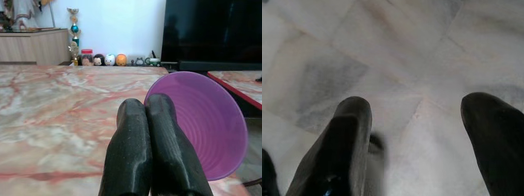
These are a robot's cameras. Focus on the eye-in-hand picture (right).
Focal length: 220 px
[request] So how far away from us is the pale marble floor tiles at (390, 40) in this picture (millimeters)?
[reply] 641 millimeters
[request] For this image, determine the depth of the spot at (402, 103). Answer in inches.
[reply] 25.5 inches
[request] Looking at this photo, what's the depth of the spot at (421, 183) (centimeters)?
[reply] 63.9 centimeters
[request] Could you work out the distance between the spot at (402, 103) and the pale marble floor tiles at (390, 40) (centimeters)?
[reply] 18.7 centimeters
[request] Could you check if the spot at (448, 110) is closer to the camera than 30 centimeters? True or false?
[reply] false
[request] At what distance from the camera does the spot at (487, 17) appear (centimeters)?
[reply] 67.4 centimeters
